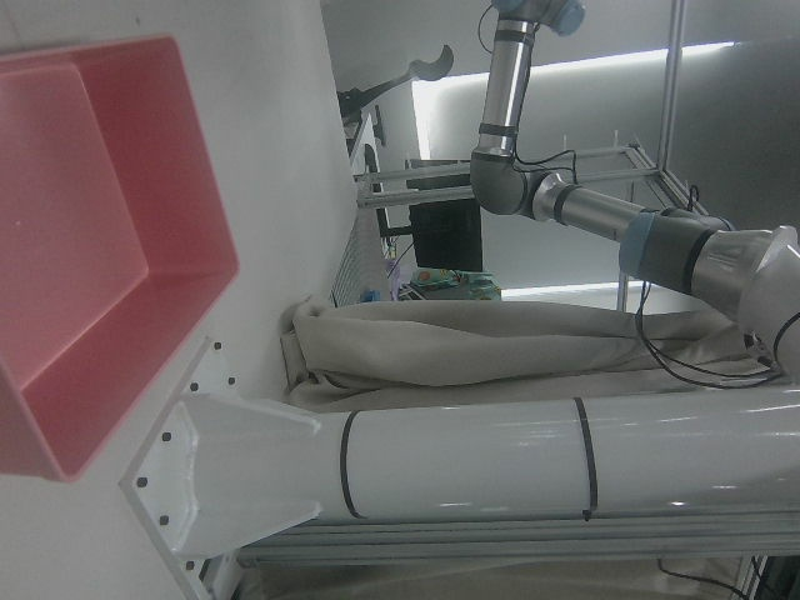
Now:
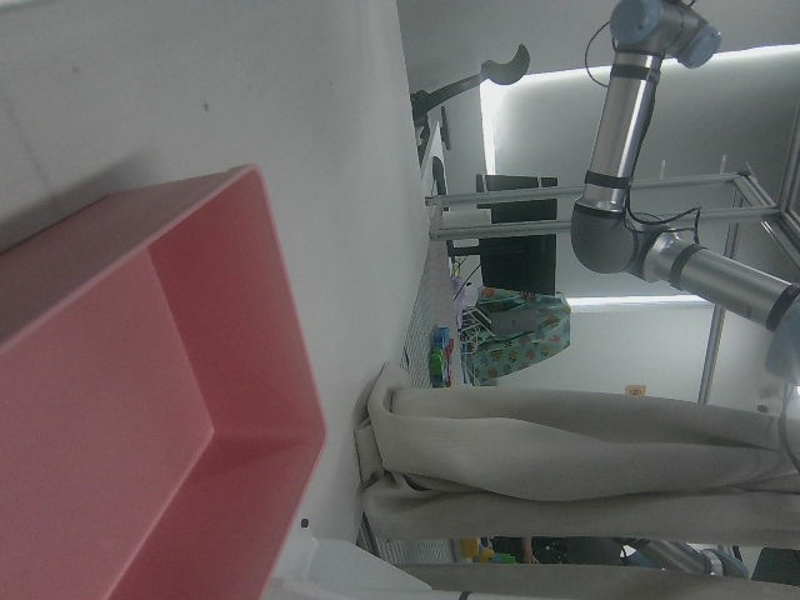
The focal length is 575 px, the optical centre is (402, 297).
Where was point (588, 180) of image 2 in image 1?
[481, 131]
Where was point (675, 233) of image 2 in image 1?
[556, 174]
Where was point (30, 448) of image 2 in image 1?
[8, 212]
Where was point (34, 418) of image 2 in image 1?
[11, 192]
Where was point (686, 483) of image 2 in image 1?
[560, 365]
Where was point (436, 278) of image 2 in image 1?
[367, 244]
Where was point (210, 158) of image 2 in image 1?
hidden
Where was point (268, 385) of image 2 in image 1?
[190, 224]
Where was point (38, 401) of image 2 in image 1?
[13, 182]
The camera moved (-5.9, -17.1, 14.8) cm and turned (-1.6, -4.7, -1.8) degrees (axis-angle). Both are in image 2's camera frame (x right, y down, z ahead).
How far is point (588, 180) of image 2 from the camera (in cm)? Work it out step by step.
Match in image 1: (481, 131)
Lens distortion: small
With the camera's turn undone = (481, 131) rotated by (1.6, 4.7, 1.8) degrees = (536, 114)
Shift in y = 114 − 180 = -66 px
Pixels from centre = 114 − 297 = -183 px
Depth = (focal length × move down − pixels from centre × move ahead) / shift = (575 × (-17.1) − (-183) × 14.8) / (-66) = (-9832.5 − (-2708.4)) / (-66) = -7124.1 / (-66) = 107.9 cm
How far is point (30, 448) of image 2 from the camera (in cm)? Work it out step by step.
Match in image 1: (8, 212)
Lens distortion: small
With the camera's turn undone = (8, 212) rotated by (1.6, 4.7, 1.8) degrees = (75, 189)
Shift in y = 189 − 448 = -259 px
Pixels from centre = 189 − 297 = -108 px
Depth = (focal length × move down − pixels from centre × move ahead) / shift = (575 × (-17.1) − (-108) × 14.8) / (-259) = (-9832.5 − (-1598.4)) / (-259) = -8234.1 / (-259) = 31.8 cm
